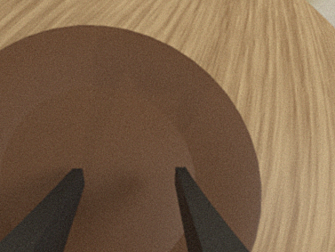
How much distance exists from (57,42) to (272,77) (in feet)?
0.773

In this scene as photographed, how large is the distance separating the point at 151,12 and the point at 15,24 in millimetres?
139

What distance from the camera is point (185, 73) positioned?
17.7 cm

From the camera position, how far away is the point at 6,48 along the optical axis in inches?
4.90

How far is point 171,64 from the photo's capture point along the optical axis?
175 mm

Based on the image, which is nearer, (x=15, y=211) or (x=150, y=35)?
(x=15, y=211)

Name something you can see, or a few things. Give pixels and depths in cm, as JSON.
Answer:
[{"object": "plate", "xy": [123, 154], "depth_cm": 14.6}]

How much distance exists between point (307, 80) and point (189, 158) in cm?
24.5

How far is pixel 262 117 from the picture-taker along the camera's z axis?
0.702 feet

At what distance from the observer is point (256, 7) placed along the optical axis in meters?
0.316

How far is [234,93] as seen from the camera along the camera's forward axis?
21.1 centimetres

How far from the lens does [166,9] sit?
8.96 inches

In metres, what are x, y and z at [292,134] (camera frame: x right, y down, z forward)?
(0.138, 0.010, 0.224)

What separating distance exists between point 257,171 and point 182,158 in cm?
6.0

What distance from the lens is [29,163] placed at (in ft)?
0.395

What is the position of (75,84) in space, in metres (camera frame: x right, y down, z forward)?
(-0.067, -0.030, 0.151)
